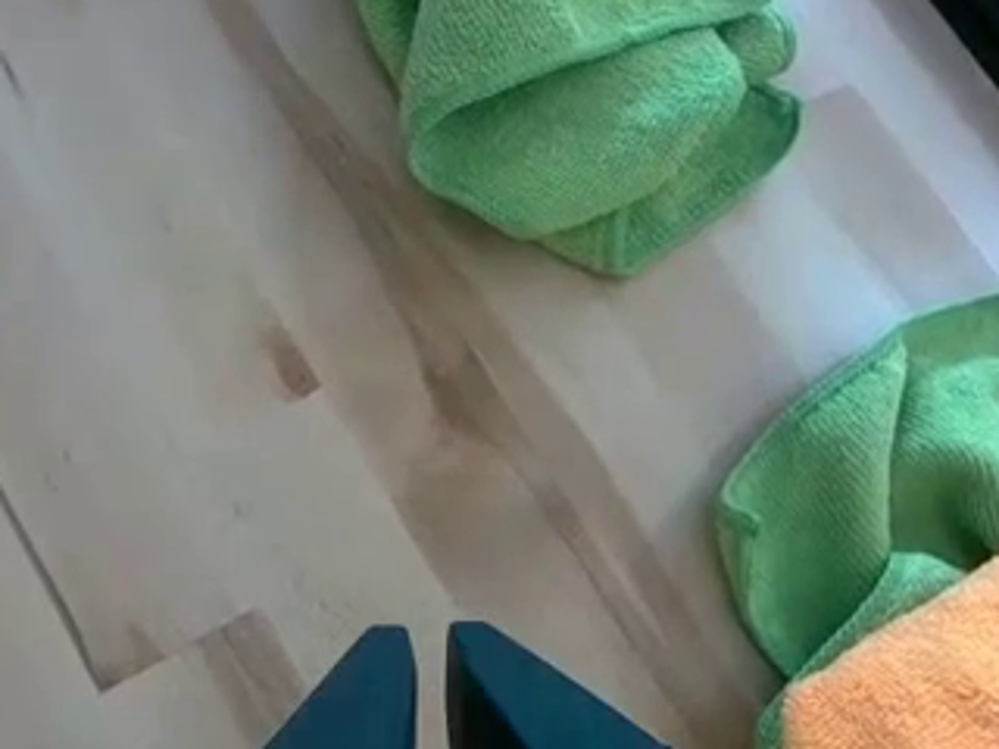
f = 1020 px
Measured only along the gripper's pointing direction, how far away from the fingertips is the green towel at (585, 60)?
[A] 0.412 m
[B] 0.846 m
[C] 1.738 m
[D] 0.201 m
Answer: [D]
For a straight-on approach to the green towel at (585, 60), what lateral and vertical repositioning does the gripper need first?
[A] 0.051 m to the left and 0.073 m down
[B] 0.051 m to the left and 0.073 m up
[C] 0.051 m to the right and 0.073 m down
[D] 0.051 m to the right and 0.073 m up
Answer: [D]
